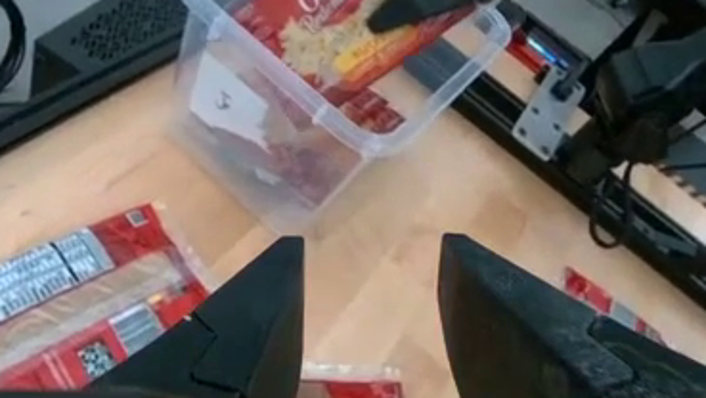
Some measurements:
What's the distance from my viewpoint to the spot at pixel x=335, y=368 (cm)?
It's about 44.2 centimetres away.
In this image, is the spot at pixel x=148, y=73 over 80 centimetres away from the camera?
No
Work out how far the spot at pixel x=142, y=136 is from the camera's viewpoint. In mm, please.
The spot at pixel x=142, y=136 sits about 478 millimetres away.
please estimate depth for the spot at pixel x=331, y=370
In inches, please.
The depth is 17.3 inches.
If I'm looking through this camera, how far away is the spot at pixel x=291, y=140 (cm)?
44.6 centimetres or so.
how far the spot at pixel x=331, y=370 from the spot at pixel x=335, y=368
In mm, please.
That's roughly 4 millimetres.
